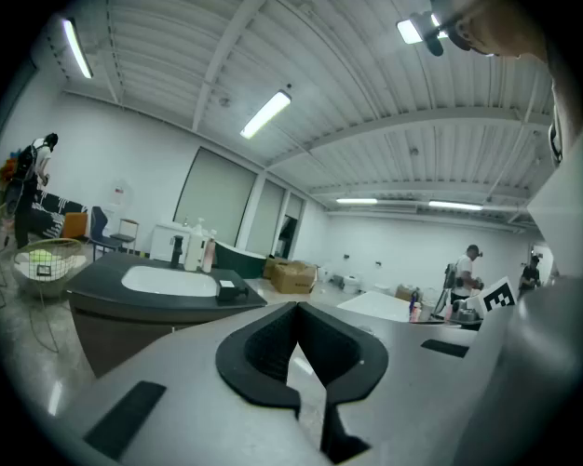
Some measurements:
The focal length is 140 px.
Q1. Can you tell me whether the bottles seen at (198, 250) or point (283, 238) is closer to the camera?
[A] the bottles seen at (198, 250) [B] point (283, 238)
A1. [A]

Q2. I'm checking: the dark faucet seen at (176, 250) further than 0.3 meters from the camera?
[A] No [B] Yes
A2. [B]

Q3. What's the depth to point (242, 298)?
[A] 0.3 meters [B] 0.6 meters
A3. [B]

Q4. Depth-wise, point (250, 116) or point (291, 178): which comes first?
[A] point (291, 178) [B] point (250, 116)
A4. [B]

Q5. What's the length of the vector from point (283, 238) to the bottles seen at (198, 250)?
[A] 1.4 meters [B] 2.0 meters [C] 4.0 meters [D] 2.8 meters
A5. [C]

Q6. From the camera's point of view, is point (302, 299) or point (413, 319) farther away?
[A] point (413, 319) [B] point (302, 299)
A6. [B]

